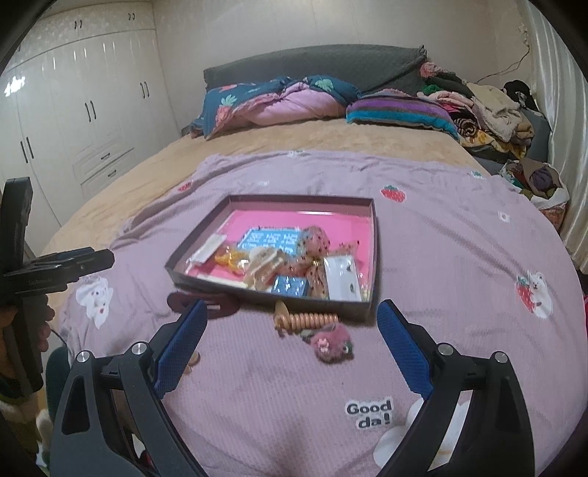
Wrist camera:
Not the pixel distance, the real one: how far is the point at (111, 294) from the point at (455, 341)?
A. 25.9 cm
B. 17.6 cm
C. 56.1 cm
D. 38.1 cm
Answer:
C
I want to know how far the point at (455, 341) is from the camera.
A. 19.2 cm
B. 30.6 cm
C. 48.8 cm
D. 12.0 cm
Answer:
A
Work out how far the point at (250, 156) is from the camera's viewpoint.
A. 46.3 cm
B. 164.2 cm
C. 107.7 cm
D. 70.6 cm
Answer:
D
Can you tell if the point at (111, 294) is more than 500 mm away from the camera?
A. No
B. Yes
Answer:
A
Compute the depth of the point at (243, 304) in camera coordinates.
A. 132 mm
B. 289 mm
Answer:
B
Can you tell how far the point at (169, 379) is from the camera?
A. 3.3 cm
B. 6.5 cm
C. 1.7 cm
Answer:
B
